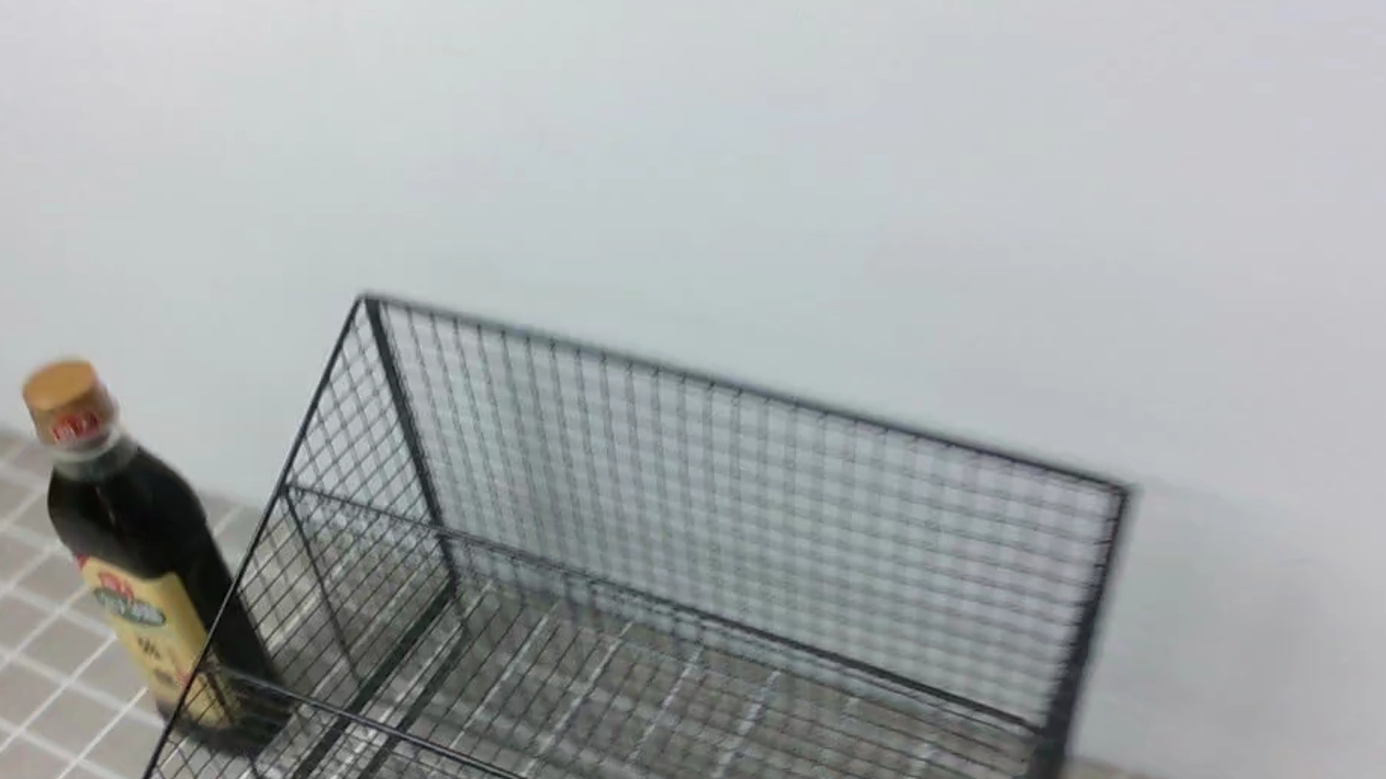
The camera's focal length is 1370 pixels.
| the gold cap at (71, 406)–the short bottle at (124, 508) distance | 52mm |
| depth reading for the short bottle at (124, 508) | 611mm |
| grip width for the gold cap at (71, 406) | 31mm |
